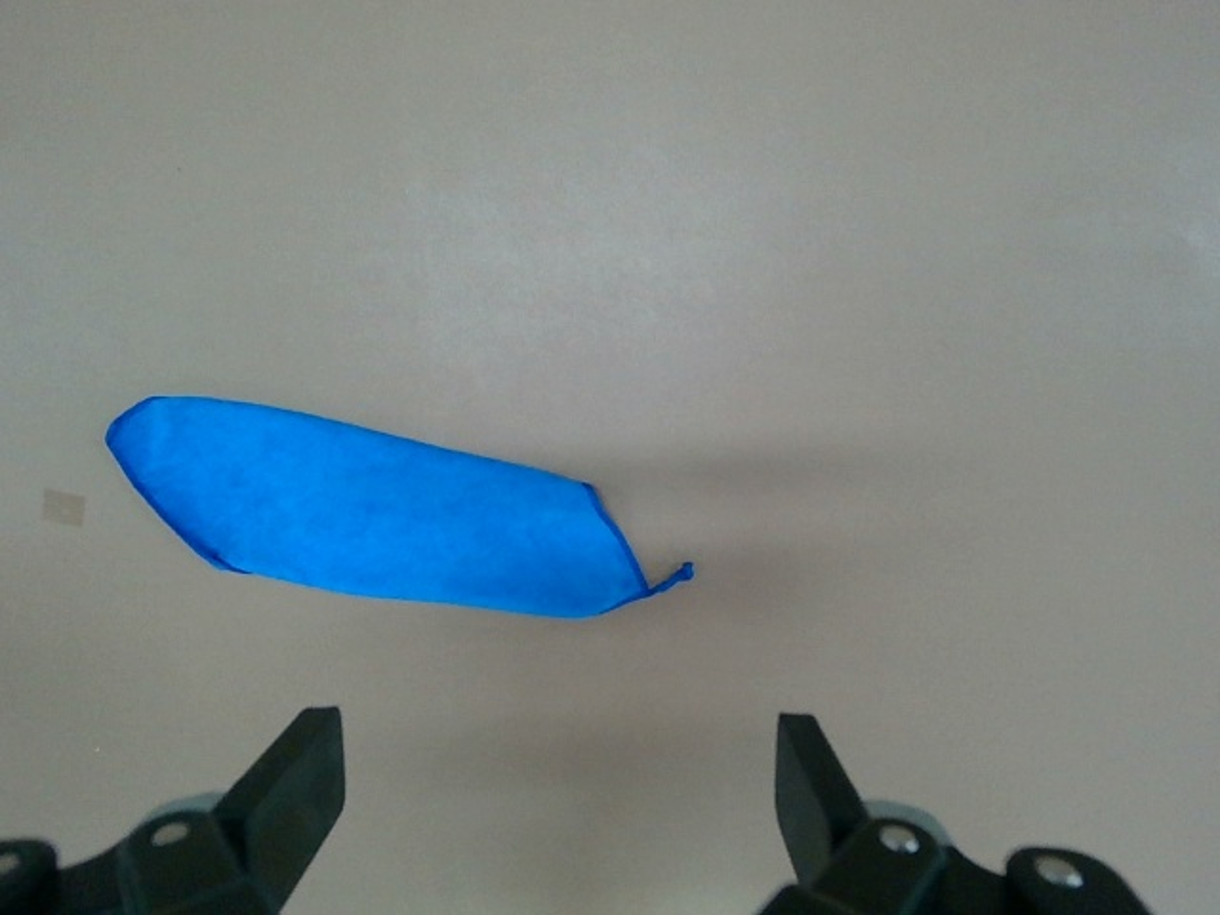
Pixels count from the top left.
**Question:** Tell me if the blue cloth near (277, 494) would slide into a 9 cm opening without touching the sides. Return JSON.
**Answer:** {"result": false}

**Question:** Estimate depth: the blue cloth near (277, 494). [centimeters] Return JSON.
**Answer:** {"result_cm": 53.4}

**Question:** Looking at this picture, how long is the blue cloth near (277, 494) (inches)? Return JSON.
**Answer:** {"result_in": 16.7}

